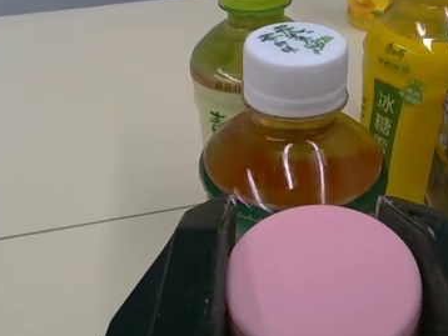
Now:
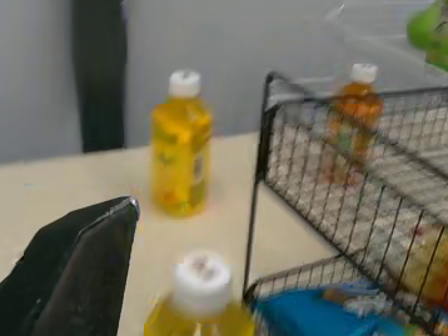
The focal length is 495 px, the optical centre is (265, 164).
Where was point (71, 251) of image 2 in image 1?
on the gripper
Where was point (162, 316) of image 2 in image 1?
[390, 4]
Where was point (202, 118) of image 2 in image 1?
out of view
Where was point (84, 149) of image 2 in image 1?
out of view
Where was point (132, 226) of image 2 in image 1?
on the gripper
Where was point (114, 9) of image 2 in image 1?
out of view
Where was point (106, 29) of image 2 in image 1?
out of view
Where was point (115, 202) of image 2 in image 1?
on the gripper
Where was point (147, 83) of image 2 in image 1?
out of view
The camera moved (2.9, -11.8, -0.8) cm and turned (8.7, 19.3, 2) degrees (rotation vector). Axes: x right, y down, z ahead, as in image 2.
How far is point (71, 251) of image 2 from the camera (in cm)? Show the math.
Match in image 1: it moves with the camera, so can't triangulate
Depth by eye ≈ 7.1 cm
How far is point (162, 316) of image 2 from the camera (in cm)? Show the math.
Match in image 1: (390, 4)
Lens distortion: small
Corrected for the turn = (390, 4) rotated by (-8.7, -19.3, -2) degrees = (215, 86)
Disparity in y = 86 - 316 = -230 px
Pixels from centre = 86 - 164 = -78 px
Depth = (focal length × move down - pixels from centre × move ahead) / disparity = (495 × (-11.8) - (-78) × (-0.8)) / (-230) = (-5841 - 62.4) / (-230) = -5903.4 / (-230) = 25.7 cm
